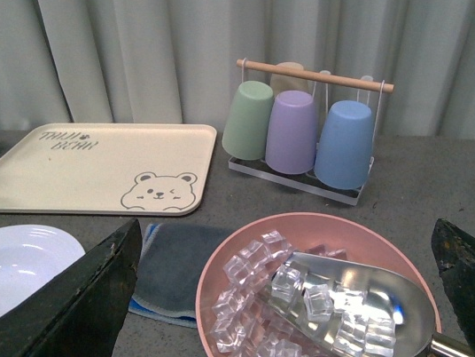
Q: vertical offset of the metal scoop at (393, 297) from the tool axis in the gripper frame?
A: 0.187 meters down
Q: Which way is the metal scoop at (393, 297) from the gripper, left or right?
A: Right
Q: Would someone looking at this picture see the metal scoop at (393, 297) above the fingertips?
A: No
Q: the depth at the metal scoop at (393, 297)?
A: About 0.296 meters
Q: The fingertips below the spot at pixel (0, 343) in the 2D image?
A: No
